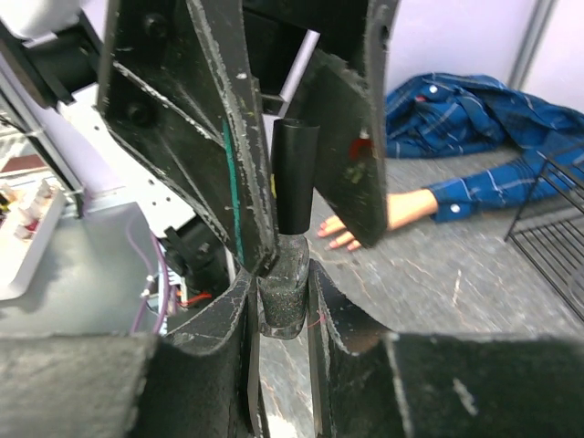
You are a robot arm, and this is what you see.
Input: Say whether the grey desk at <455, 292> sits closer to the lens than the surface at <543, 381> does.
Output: No
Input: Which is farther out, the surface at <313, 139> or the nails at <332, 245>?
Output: The nails at <332, 245>.
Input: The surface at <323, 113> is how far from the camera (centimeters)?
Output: I'd say 14.7 centimeters.
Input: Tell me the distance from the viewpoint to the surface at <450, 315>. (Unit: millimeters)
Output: 503 millimeters.
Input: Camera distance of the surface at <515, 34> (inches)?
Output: Maybe 29.8 inches.
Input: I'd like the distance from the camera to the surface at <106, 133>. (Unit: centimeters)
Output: Roughly 41.5 centimeters.
